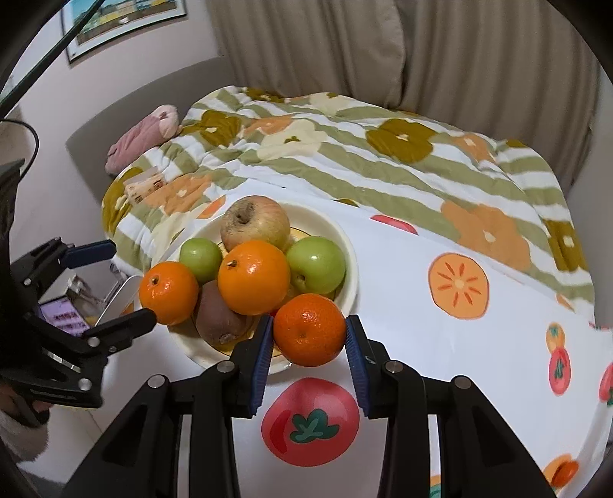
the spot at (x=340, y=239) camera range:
22.6 cm
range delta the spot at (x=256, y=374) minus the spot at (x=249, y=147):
-70.7 cm
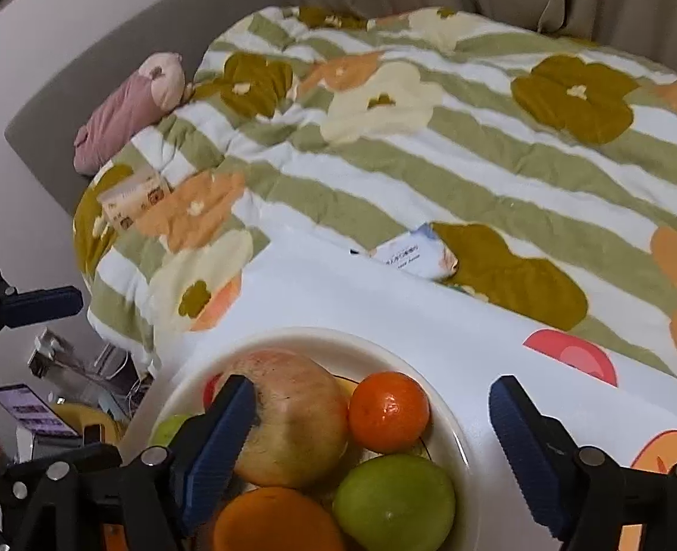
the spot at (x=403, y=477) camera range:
13.2 cm
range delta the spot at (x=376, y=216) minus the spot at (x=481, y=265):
10.3 cm
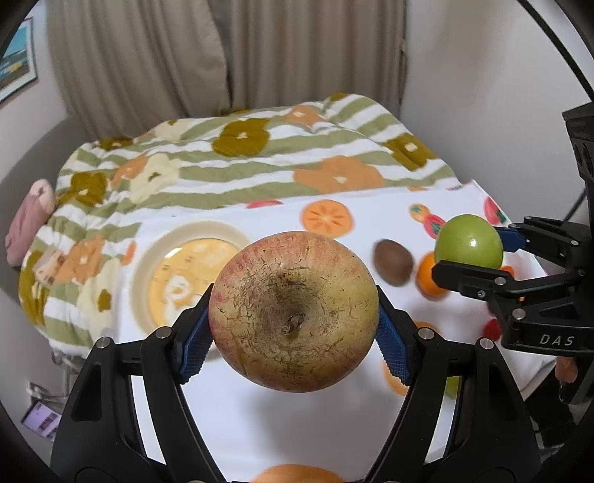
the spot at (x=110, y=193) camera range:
72.0 cm
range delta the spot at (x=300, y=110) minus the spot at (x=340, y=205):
66.3 cm
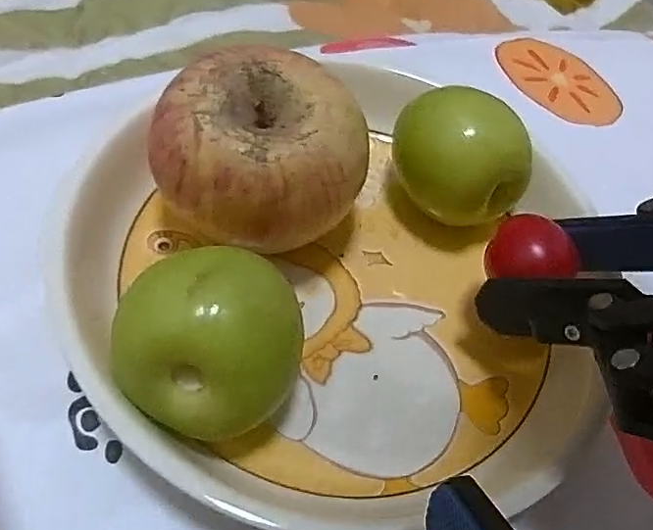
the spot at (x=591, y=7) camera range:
76.7 cm
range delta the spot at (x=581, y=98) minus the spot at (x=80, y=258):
15.0 cm
